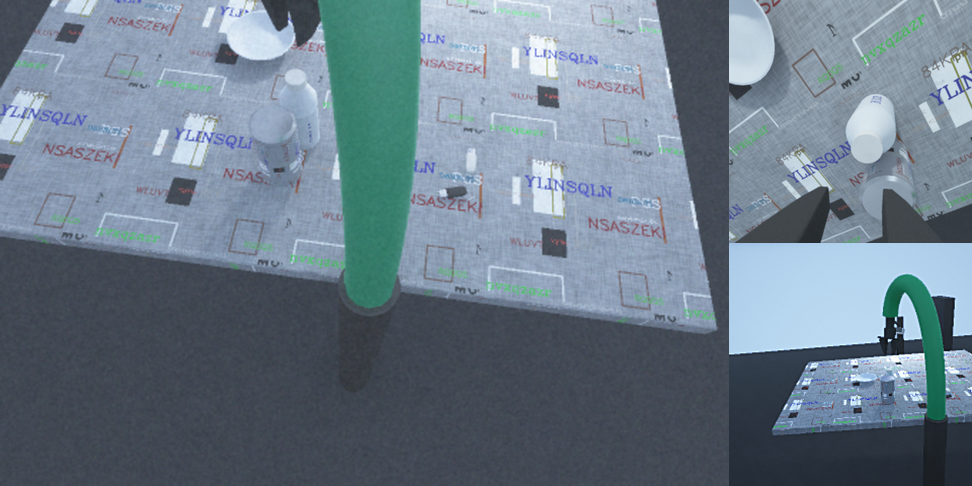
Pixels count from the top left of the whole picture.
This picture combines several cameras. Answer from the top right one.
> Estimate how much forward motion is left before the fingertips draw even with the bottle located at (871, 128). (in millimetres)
Around 89 millimetres forward.
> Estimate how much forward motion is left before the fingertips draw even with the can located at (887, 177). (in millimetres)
Around 88 millimetres forward.
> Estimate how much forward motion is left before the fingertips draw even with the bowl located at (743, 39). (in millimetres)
Around 214 millimetres forward.
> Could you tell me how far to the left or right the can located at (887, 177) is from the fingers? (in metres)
About 0.025 metres to the right.
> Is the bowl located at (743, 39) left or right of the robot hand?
The answer is left.
